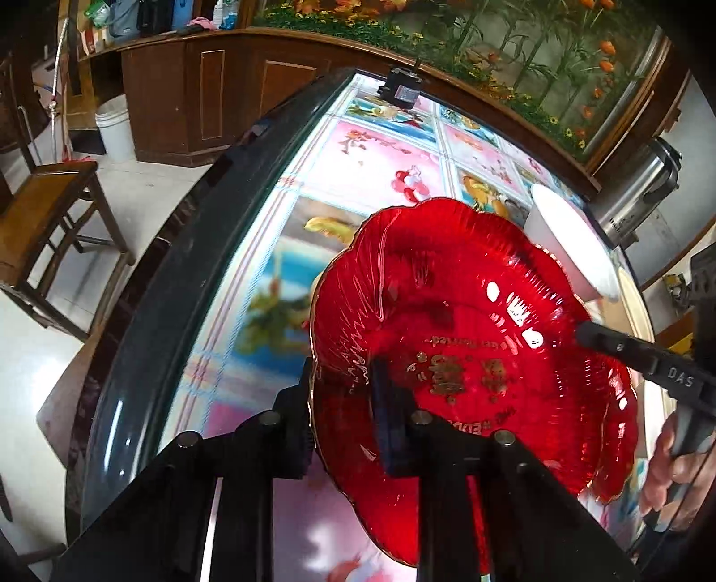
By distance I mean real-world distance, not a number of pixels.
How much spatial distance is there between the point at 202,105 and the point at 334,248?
4.289 feet

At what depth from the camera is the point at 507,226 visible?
0.539 ft

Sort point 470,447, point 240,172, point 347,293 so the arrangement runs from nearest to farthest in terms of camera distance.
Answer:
point 470,447 < point 347,293 < point 240,172

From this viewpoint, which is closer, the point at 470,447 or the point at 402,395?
the point at 470,447

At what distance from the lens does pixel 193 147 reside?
43.16 inches

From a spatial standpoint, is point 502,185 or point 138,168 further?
point 138,168

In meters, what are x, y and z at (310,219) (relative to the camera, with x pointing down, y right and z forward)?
(-0.050, -0.023, 0.182)

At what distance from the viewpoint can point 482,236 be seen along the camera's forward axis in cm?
17.1

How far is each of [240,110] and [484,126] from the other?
1.157 meters

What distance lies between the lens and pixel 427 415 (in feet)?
0.261

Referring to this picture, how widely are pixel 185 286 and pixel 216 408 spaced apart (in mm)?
68

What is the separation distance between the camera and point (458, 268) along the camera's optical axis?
6.99 inches

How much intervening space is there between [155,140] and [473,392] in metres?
1.611

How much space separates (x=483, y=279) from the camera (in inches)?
7.01

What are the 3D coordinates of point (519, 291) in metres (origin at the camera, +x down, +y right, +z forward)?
(-0.001, 0.129, 0.174)

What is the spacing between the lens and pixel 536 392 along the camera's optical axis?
0.150 meters

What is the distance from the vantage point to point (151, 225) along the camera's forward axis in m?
0.961

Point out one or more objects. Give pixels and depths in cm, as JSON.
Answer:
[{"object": "white bowl", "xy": [568, 242], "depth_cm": 24.9}, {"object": "red plate", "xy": [469, 340], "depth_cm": 16.3}, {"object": "flowered tablecloth", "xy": [366, 157], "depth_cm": 24.1}]
